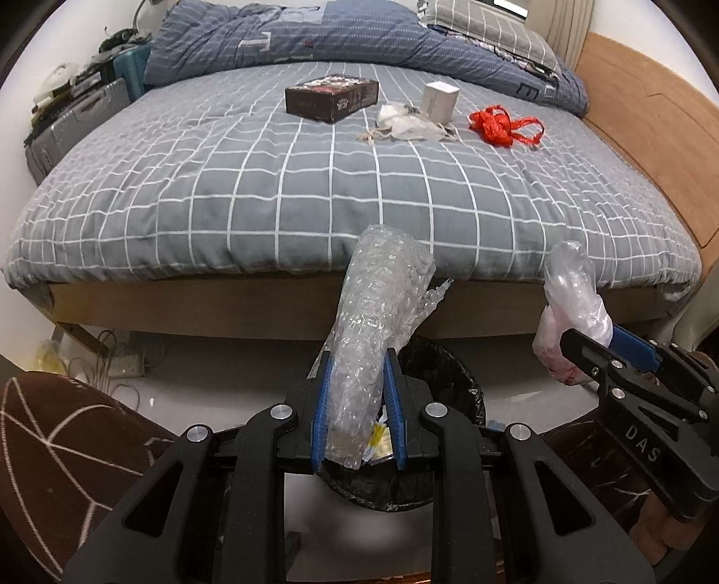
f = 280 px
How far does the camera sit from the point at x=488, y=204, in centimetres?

25.8

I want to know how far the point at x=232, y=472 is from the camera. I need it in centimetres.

6.2

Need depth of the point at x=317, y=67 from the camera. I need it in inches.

26.9

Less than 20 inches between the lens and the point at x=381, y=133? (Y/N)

Y

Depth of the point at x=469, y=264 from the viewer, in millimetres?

262

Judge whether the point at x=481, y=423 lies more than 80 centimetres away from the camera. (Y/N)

N

